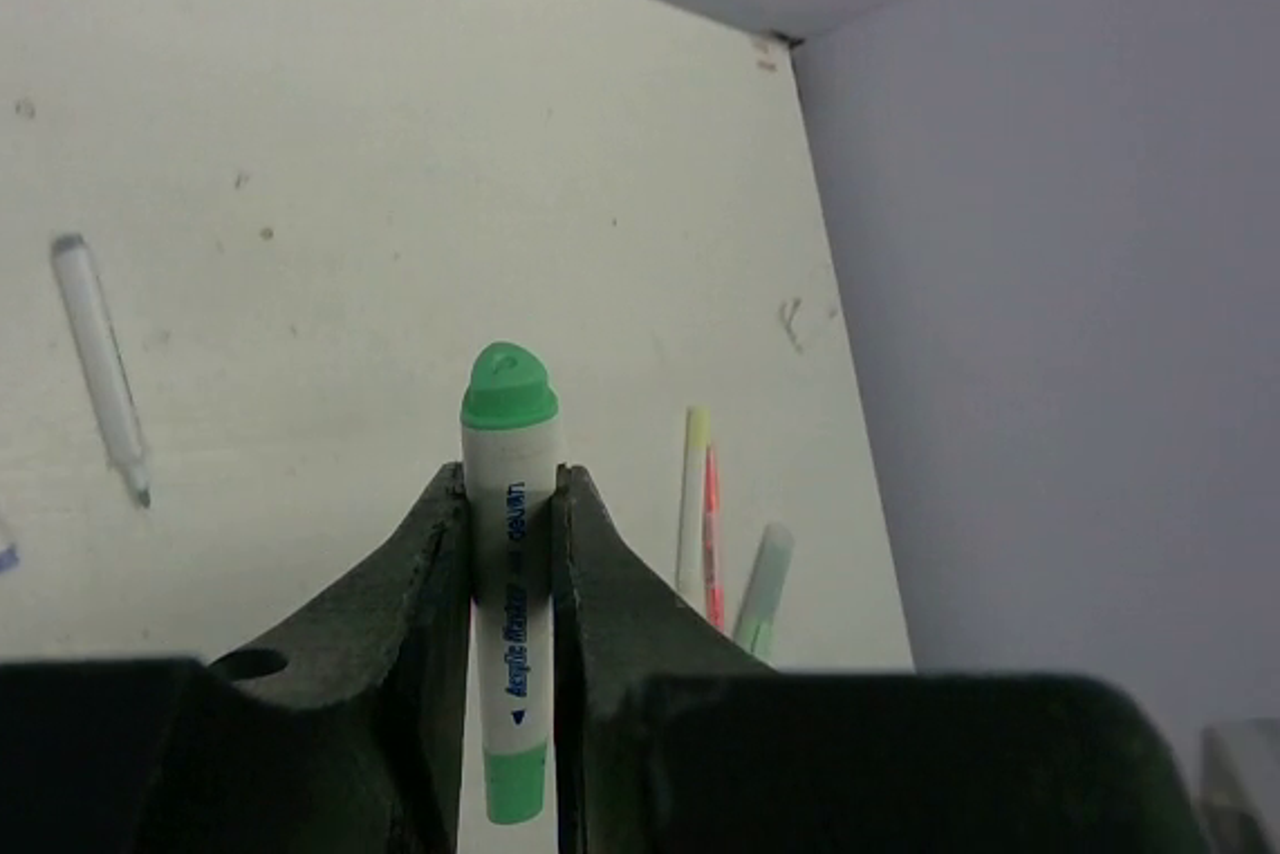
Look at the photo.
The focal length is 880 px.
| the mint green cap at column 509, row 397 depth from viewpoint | 11.8cm. |
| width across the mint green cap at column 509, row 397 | 1.1cm. |
